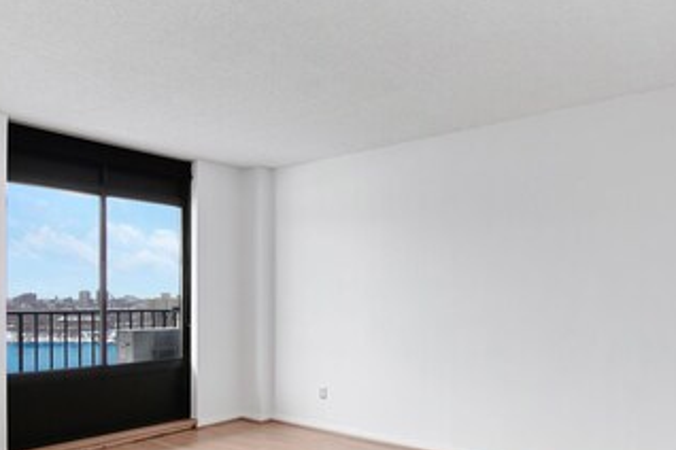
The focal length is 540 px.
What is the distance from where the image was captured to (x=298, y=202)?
5.56 m

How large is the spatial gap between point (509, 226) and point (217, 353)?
3.13 metres

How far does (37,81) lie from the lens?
3.55m

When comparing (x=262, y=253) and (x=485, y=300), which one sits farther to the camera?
(x=262, y=253)

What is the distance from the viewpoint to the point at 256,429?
5062 millimetres

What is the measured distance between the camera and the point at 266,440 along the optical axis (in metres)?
4.64

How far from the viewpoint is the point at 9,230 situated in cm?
430

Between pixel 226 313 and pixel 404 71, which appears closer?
pixel 404 71

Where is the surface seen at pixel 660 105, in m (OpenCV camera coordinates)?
(2.05, -0.74, 3.35)

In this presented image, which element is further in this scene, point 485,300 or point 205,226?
point 205,226

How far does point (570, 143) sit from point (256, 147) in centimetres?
266

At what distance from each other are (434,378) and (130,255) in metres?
2.99

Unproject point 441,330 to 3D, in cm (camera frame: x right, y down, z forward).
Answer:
(85, 87, 426)

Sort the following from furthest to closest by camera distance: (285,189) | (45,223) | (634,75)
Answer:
1. (285,189)
2. (45,223)
3. (634,75)

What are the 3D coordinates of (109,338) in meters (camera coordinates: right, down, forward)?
(-1.97, 1.03, 4.84)

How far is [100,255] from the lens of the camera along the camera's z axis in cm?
476

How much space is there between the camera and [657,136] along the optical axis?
333 cm

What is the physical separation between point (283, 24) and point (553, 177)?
215cm

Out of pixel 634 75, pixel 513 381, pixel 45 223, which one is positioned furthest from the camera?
pixel 45 223

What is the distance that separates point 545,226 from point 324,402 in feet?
8.77

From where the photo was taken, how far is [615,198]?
3462 millimetres

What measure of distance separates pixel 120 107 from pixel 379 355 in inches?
109

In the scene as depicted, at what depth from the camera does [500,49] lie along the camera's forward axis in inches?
115
